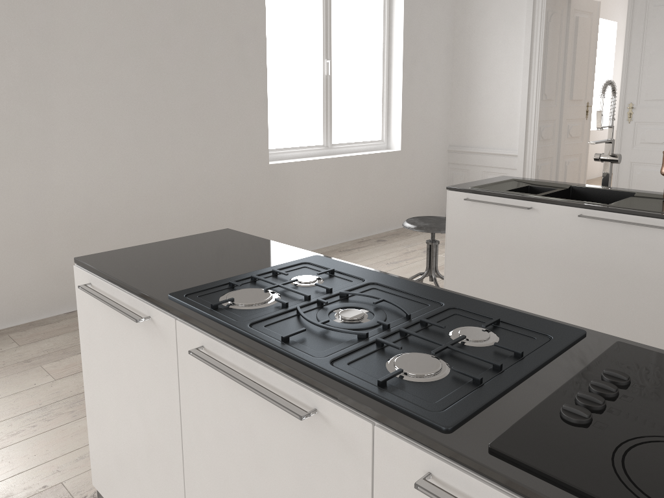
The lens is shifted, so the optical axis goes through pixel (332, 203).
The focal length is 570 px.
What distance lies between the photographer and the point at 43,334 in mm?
3387

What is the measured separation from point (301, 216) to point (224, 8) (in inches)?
73.0

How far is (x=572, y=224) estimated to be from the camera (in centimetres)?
271

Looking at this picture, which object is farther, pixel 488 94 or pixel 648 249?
pixel 488 94

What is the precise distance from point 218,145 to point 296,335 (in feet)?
11.1

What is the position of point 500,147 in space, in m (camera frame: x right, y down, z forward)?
(1.81, -0.60, 6.14)

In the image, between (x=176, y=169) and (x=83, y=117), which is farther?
(x=176, y=169)

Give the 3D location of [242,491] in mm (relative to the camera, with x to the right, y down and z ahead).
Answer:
(-193, 621, 1232)

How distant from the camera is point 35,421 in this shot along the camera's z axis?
248 centimetres

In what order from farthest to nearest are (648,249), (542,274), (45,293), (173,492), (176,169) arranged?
(176,169), (45,293), (542,274), (648,249), (173,492)

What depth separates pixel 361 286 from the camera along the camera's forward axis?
1504mm

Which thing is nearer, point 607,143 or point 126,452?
point 126,452

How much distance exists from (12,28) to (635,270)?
3.54m

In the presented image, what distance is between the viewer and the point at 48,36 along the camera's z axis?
346 cm

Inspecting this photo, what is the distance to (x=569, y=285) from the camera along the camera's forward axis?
9.07 feet

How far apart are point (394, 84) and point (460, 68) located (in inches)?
36.8

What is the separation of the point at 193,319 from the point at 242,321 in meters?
0.12

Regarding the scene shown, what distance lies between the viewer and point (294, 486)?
1092 mm

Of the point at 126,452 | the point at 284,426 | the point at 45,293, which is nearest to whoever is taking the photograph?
the point at 284,426

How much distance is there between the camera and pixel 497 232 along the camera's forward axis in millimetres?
3005

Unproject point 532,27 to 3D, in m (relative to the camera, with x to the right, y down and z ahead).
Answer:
(1.99, -1.75, 5.70)

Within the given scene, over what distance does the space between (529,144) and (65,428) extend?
4936 mm

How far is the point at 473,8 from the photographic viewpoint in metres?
6.16
